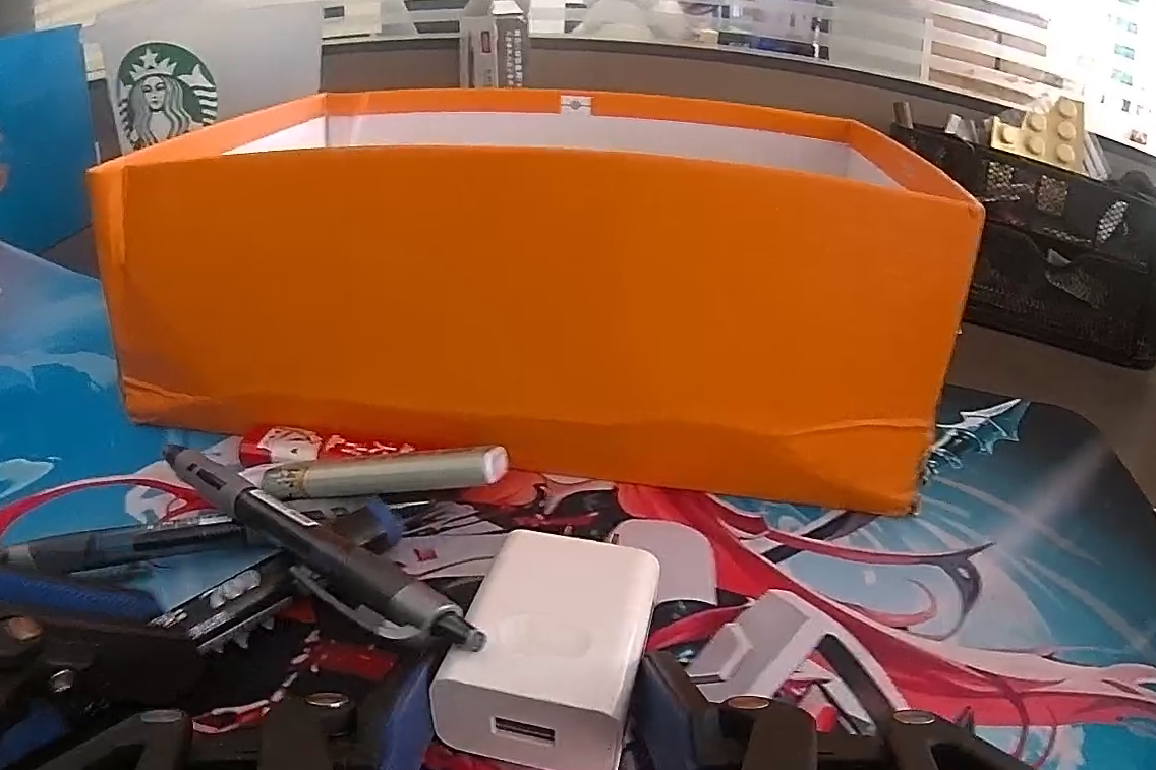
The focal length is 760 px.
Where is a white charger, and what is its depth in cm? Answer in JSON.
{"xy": [552, 658], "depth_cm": 13.8}
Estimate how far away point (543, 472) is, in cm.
24.5
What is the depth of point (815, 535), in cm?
22.0
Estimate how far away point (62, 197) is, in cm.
53.0
